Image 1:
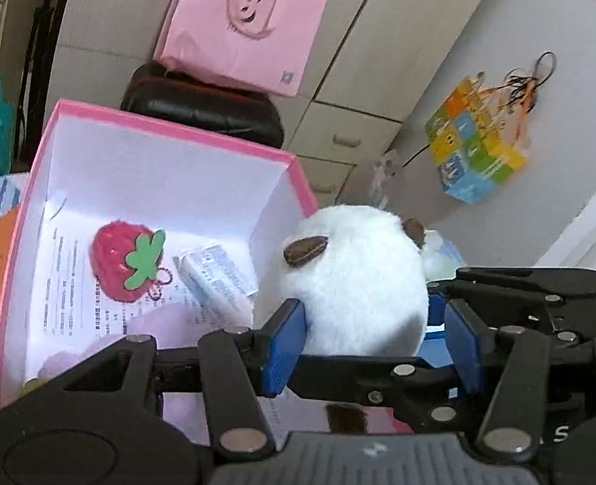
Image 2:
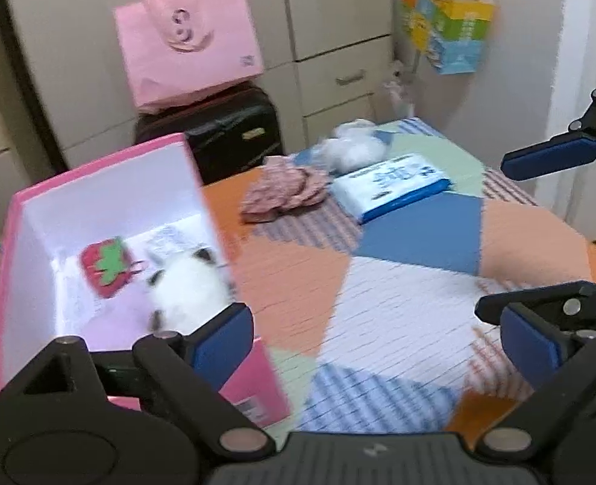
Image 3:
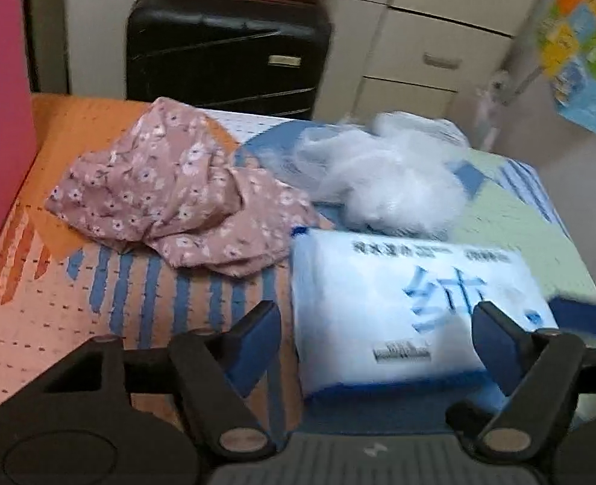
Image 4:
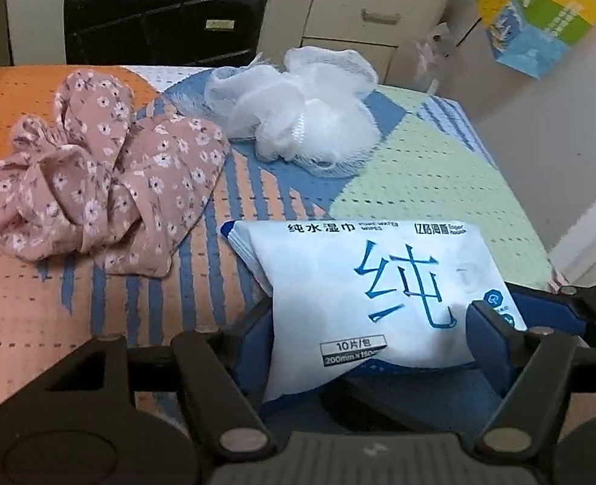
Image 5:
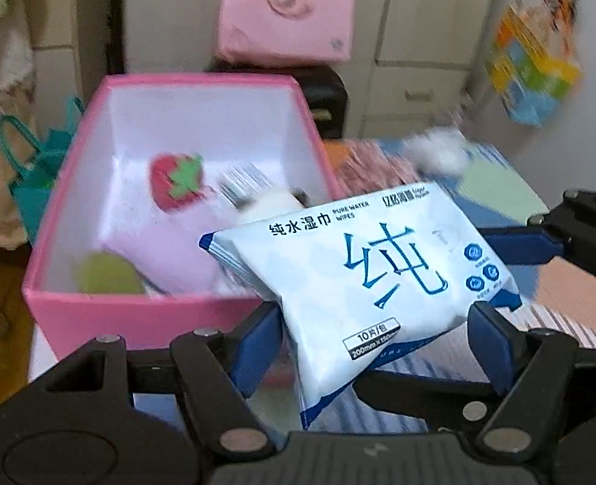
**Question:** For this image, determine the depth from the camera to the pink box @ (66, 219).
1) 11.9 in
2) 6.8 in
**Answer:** 1

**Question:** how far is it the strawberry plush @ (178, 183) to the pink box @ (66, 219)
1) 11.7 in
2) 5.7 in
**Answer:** 2

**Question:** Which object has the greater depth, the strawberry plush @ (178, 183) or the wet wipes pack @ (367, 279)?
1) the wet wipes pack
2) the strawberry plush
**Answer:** 2

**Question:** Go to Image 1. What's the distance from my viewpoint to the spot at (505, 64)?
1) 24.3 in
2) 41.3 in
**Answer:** 2

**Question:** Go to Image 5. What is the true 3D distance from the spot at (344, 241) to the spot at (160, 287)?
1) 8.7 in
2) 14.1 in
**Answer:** 1

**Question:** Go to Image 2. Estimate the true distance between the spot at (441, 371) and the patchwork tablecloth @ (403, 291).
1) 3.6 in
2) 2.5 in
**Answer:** 1

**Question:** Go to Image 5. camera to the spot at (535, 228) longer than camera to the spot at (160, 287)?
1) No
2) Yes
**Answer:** 1

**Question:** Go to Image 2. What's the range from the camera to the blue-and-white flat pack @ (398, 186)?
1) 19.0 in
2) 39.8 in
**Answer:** 1

